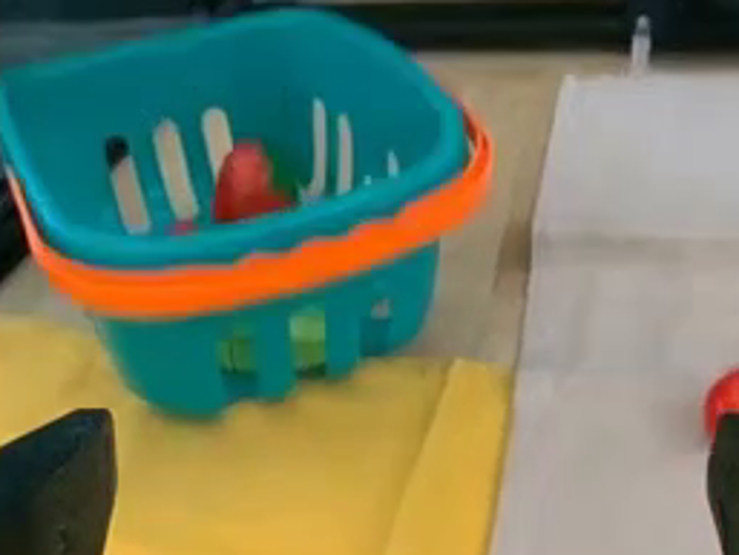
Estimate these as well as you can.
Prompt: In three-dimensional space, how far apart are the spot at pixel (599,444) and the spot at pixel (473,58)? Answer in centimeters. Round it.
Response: 39

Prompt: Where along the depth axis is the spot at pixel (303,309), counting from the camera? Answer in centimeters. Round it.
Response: 32

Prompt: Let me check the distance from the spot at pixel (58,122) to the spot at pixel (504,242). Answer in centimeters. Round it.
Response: 22

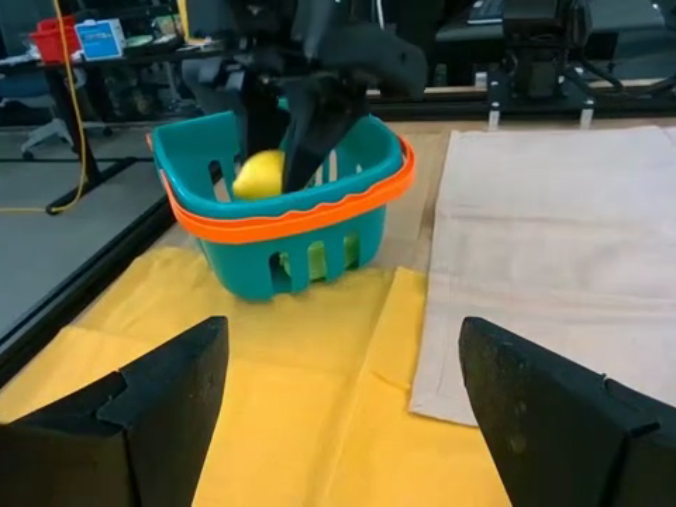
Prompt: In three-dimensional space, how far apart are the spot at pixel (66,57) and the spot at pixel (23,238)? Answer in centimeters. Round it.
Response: 95

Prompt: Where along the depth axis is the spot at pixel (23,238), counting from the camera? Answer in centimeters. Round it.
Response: 224

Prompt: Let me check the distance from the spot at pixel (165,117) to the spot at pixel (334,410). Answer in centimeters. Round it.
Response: 372

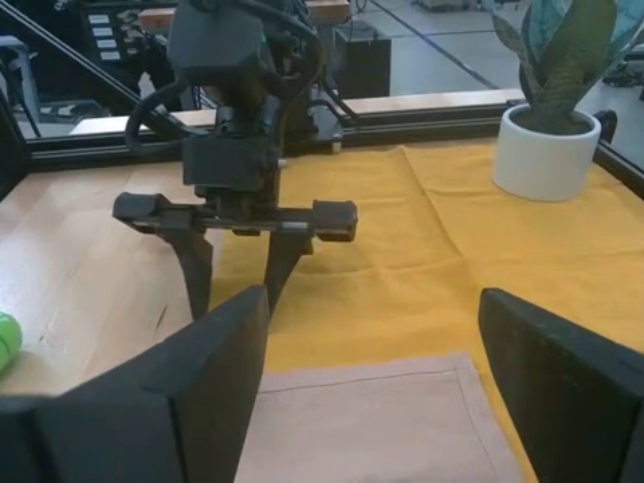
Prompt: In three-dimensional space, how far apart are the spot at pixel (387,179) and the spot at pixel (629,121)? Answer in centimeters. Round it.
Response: 296

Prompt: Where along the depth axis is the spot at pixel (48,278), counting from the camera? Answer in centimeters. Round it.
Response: 40

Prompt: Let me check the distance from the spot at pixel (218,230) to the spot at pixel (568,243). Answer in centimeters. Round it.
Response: 33

